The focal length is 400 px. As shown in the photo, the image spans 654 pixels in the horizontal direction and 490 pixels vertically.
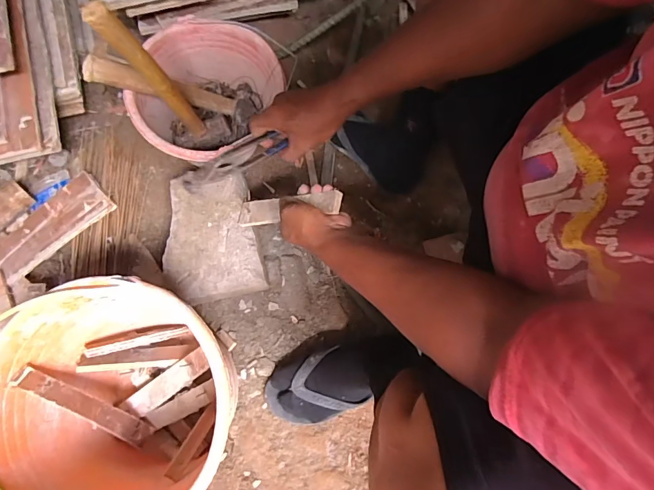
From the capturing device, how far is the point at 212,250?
2.080ft

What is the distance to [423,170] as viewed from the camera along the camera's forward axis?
32.71 inches

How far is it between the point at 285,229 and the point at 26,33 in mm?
627

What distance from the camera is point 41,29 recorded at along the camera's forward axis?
721 millimetres

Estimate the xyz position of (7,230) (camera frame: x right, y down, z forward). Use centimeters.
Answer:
(-62.2, -2.9, 74.0)

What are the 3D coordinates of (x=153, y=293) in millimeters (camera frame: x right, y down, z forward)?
(-210, 59, 470)

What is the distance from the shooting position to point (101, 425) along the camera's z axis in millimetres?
552

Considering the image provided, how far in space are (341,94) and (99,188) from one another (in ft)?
1.683

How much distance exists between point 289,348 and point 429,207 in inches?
15.29

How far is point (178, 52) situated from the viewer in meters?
0.699

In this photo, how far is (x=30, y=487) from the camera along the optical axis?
451mm

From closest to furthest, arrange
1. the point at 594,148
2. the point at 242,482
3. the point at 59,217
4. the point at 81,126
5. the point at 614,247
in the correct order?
the point at 614,247
the point at 594,148
the point at 242,482
the point at 59,217
the point at 81,126

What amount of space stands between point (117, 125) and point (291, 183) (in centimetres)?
38.3

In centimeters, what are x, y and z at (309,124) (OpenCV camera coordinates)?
(-2.2, -14.3, 47.3)

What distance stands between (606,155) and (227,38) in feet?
2.087

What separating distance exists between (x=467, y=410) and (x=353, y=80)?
34.5cm

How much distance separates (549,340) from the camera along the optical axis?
24.2cm

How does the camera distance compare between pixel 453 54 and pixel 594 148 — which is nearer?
pixel 594 148

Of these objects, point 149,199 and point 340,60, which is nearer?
point 149,199

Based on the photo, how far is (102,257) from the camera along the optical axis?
2.351 ft

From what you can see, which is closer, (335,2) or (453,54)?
(453,54)

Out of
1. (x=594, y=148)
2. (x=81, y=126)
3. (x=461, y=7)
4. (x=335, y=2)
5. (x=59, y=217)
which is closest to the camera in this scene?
(x=594, y=148)

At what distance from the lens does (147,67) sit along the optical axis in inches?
20.14
